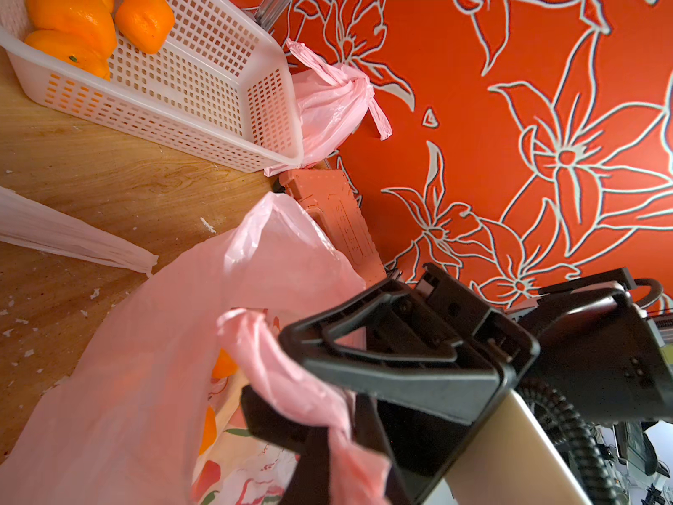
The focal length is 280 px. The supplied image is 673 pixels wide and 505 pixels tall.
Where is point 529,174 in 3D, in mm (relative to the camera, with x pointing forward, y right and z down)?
(593, 417, -157)

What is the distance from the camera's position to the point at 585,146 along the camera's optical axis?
0.533 m

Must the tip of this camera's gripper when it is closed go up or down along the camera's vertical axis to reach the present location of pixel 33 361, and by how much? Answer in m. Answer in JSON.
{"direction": "down", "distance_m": 0.041}

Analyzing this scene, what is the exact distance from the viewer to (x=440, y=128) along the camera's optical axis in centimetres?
64.4

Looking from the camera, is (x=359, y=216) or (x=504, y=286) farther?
(x=504, y=286)

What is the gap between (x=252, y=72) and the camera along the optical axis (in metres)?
0.548

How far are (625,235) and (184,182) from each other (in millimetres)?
818

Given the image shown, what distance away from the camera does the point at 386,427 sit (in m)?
0.127

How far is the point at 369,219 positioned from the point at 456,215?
0.236m

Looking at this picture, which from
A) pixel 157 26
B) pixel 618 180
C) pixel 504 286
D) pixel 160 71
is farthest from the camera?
pixel 504 286

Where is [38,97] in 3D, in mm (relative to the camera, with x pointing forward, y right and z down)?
(305, -316, -154)

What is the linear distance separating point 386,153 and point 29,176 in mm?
639

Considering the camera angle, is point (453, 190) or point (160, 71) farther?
point (453, 190)

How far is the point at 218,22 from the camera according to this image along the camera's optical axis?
46.7 cm

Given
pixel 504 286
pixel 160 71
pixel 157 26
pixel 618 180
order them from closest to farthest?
pixel 157 26, pixel 160 71, pixel 618 180, pixel 504 286

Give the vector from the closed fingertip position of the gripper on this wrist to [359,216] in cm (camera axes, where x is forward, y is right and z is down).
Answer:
(54.4, 4.9, -12.6)

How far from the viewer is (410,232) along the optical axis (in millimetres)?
769

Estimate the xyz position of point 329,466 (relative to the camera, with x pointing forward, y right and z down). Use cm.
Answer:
(6.8, -0.1, 4.7)

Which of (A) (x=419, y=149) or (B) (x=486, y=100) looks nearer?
(B) (x=486, y=100)

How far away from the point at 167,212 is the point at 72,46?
0.602 ft

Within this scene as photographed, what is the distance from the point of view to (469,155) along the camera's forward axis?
0.635 m

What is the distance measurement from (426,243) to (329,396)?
721 mm

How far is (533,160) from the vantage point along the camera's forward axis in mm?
582

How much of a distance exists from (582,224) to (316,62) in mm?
613

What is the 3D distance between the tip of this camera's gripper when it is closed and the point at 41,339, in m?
0.320

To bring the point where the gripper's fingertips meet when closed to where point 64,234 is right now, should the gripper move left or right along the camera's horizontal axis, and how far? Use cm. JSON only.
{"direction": "left", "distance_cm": 26.5}

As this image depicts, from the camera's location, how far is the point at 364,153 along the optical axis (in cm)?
75.3
